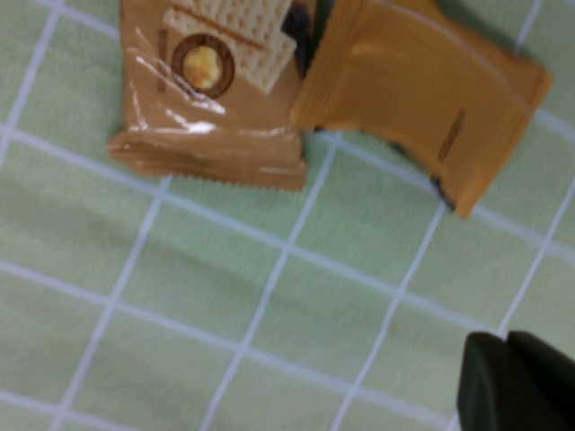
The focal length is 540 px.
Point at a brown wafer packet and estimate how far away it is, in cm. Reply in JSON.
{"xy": [212, 84], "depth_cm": 15.4}
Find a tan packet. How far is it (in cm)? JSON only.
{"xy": [400, 74], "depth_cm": 16.2}
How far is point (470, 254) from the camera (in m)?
0.203
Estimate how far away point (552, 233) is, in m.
0.210
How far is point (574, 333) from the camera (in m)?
0.222
